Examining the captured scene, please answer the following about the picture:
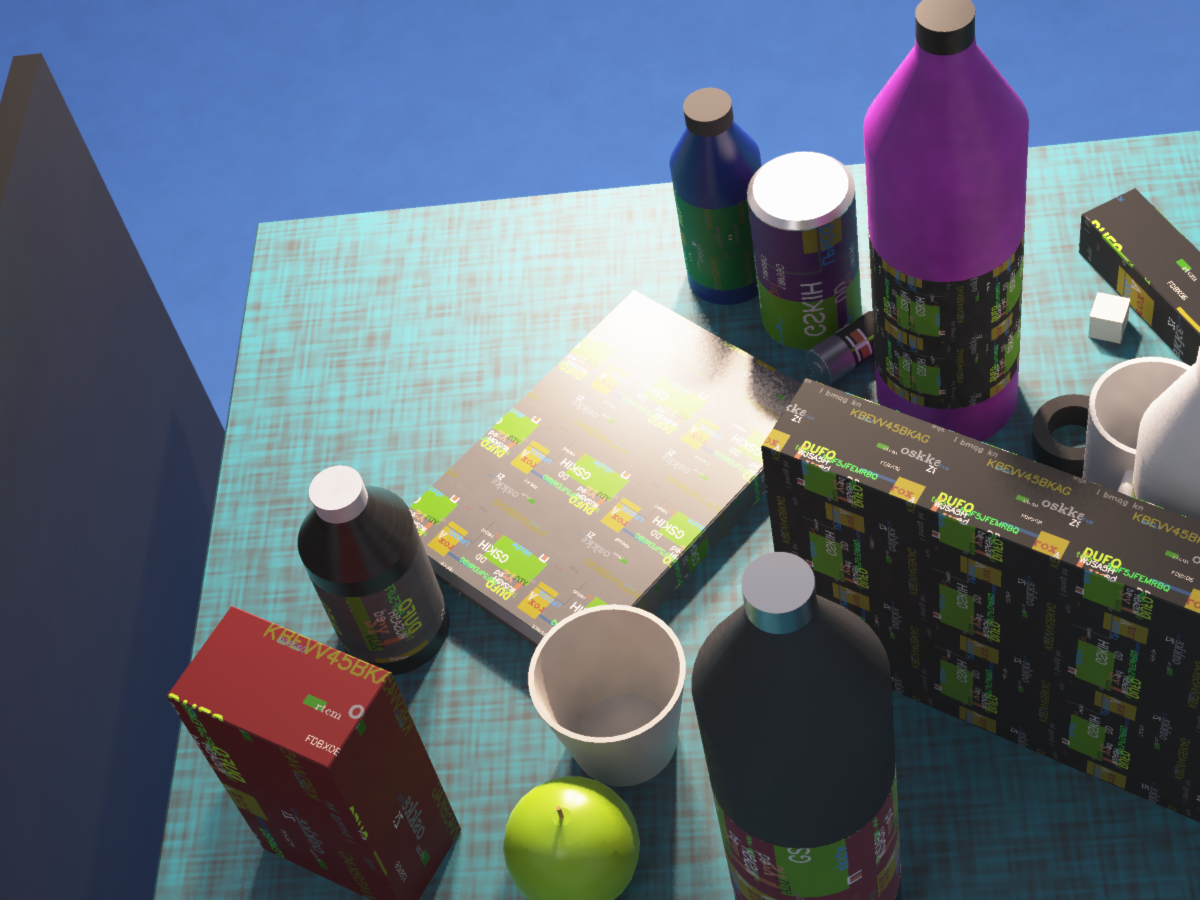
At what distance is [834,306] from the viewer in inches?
48.69

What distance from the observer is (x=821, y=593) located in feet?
3.510

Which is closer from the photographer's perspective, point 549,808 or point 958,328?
point 549,808

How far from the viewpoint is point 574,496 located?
119.6cm

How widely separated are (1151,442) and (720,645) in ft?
0.854

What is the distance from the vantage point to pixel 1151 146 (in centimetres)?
133.7

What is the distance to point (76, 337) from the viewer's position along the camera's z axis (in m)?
1.326

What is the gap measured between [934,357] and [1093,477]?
0.375 feet

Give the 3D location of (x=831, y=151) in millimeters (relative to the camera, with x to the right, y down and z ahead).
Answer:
(310, -399, 2609)

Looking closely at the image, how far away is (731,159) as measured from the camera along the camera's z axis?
3.981 feet

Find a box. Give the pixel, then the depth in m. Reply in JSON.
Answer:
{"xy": [318, 757], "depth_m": 0.937}

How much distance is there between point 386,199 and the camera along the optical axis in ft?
8.779

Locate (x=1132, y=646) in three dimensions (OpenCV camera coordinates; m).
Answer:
(0.257, 0.095, 0.943)

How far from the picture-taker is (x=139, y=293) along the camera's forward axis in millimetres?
1456

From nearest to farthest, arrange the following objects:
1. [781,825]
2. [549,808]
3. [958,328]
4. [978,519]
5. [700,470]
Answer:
[781,825], [978,519], [549,808], [958,328], [700,470]

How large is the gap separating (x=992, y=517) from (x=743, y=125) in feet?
5.861

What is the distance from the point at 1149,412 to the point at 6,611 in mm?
676

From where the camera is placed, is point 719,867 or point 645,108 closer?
point 719,867
